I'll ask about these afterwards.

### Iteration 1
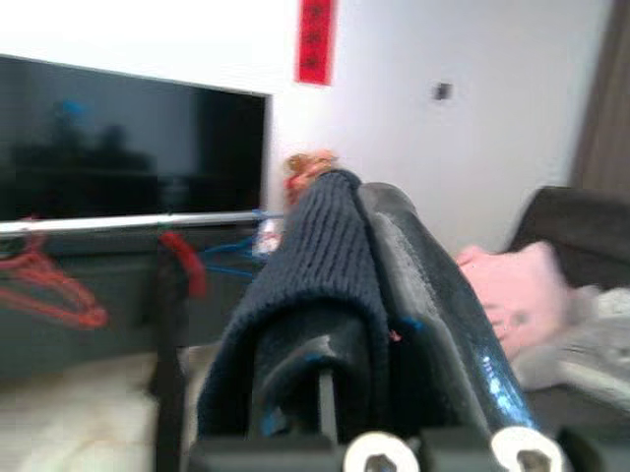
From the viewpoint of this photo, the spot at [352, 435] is 7.8cm away.

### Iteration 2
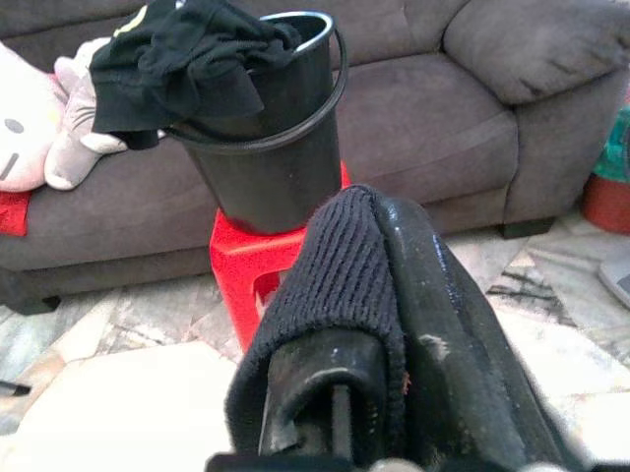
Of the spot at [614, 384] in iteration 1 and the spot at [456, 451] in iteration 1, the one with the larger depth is the spot at [614, 384] in iteration 1.
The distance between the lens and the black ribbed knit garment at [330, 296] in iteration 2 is 6.3cm.
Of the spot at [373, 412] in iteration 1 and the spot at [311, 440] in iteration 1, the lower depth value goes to the spot at [311, 440] in iteration 1.
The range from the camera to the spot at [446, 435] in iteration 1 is 6.5cm.
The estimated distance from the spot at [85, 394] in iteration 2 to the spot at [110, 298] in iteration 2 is 34.8cm.
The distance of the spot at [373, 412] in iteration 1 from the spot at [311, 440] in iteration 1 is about 2.5cm.
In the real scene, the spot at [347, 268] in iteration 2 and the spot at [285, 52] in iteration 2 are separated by 47.2cm, point to point.
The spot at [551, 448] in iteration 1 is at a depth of 6.2cm.
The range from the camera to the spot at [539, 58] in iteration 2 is 80.2cm.
